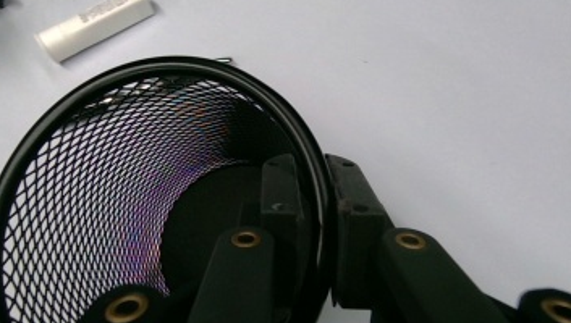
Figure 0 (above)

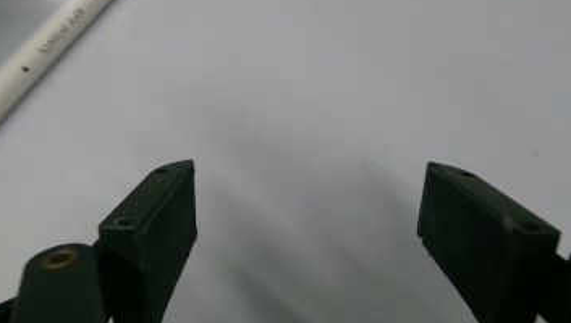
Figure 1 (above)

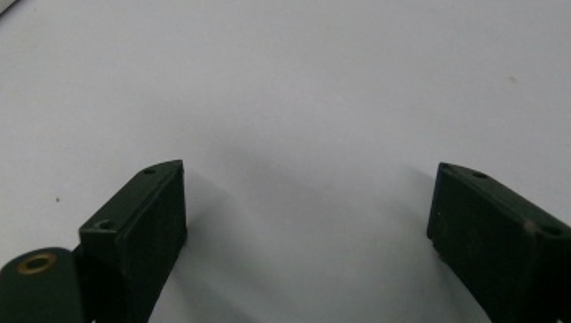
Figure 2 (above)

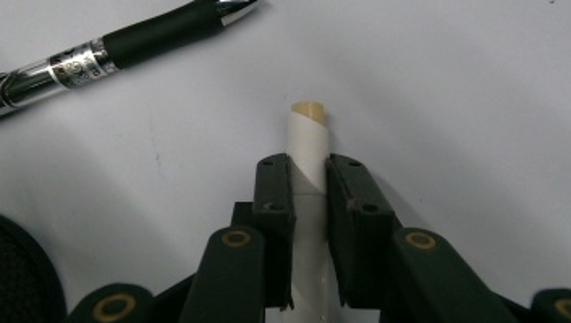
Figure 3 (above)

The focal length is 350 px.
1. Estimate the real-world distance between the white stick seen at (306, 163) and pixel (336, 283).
1.2 inches
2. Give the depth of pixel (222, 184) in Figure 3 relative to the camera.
4.4 inches
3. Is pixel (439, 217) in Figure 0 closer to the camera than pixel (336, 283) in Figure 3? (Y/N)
N
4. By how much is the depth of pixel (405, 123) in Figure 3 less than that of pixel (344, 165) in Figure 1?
1.0 inches
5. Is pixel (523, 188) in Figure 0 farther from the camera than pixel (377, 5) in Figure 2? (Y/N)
Y
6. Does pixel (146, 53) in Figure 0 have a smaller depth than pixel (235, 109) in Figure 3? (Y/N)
N
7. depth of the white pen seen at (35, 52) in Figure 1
5.7 inches
